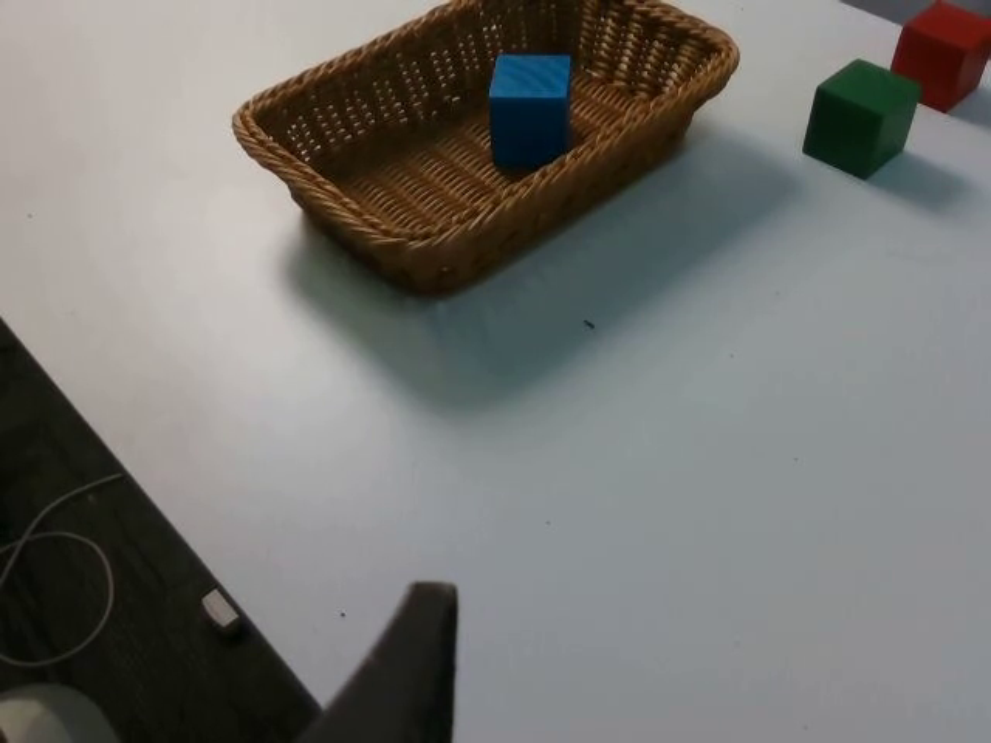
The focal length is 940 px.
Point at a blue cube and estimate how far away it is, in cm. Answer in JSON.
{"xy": [530, 109], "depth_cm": 59.7}
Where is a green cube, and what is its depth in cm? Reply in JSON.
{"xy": [863, 116], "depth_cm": 60.2}
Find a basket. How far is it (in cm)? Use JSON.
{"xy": [372, 225], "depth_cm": 51.4}
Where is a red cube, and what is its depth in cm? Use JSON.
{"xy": [945, 51], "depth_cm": 65.3}
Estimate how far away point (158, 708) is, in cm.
121.0
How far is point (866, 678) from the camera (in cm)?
40.1
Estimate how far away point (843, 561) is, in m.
0.439
